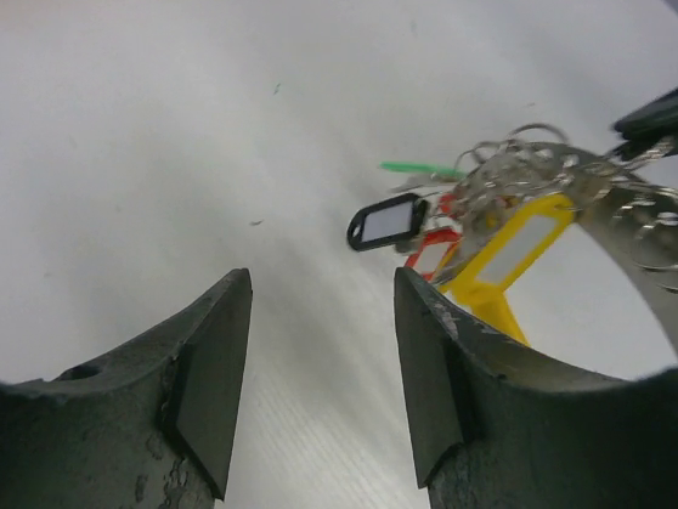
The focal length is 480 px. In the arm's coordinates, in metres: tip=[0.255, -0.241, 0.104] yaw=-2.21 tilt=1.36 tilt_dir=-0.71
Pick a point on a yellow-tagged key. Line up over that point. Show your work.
Yellow-tagged key: at (537, 224)
Going straight down, the gripper lands at: (261, 341)
Offset right in the image ≈ 0.062 m
Offset up in the image ≈ 0.014 m
Image right, in the arm's axes = (cos(yaw), sin(yaw)) = (cos(-2.21), sin(-2.21)) = (-0.597, -0.803)
Image up, in the arm's axes = (-sin(yaw), cos(yaw)) = (0.803, -0.597)
Move = offset right × image right + offset up × image up = 0.062 × (-0.597, -0.803) + 0.014 × (0.803, -0.597) = (-0.026, -0.058) m
New position = tip + move = (0.255, -0.241) + (-0.026, -0.058) = (0.229, -0.299) m
Length of the move = √((-0.026)² + (-0.058)²) = 0.064 m
Lined up before moving (within 0.02 m)? 0.064 ≥ 0.02, so no
